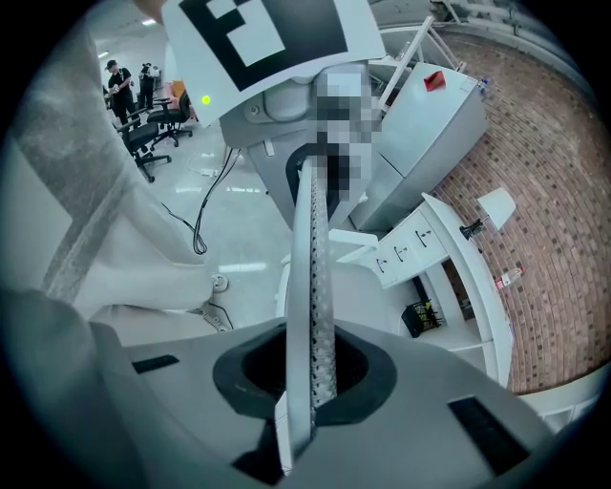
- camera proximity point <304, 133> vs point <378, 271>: point <304, 133>
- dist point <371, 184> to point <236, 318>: 141 cm
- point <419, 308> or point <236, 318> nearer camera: point <236, 318>
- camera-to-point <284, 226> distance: 113 cm
